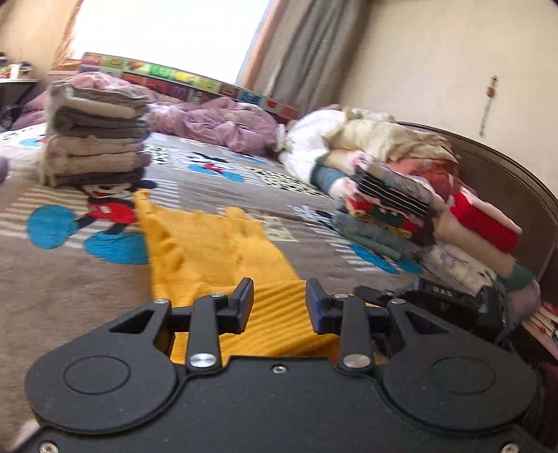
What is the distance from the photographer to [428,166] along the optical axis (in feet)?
2.835

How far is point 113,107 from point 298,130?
119.9 centimetres

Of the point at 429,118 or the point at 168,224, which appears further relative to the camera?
the point at 429,118

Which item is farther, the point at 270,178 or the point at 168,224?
the point at 270,178

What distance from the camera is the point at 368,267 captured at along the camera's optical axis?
495 mm

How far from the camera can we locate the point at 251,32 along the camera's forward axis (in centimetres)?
164.0

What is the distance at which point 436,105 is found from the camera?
127.5 centimetres

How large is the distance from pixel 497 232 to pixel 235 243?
1.942ft

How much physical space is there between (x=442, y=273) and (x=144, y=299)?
2.132 ft

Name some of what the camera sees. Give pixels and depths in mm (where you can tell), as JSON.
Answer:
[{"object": "blanket", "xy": [70, 296], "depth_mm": 174}, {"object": "headboard", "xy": [515, 181]}]

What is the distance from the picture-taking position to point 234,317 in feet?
0.306

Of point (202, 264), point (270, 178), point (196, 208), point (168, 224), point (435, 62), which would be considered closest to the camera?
point (202, 264)

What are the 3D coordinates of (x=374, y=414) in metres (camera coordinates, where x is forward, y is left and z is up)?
(0.042, -0.020, -0.040)

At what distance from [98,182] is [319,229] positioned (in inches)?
19.95

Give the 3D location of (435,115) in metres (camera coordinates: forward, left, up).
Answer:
(1.288, -0.950, 0.666)

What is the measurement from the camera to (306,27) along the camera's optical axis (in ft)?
5.199

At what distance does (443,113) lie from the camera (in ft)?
4.079

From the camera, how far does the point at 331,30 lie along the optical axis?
65.10 inches
